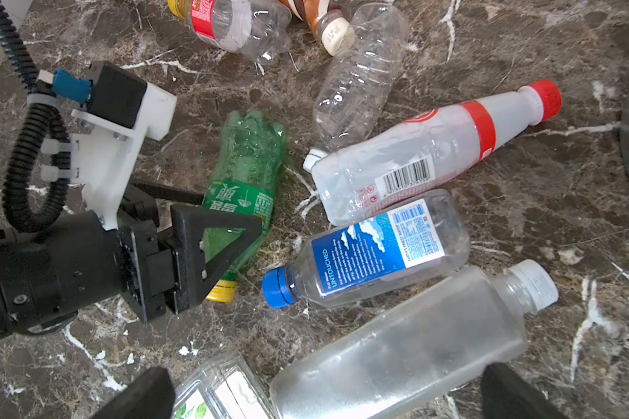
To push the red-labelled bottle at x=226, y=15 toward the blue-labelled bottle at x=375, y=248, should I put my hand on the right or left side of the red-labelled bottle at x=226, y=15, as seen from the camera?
left
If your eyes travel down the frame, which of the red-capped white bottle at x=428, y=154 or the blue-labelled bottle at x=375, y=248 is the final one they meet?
the blue-labelled bottle
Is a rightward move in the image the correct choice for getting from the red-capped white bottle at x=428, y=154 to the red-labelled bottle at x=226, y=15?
no
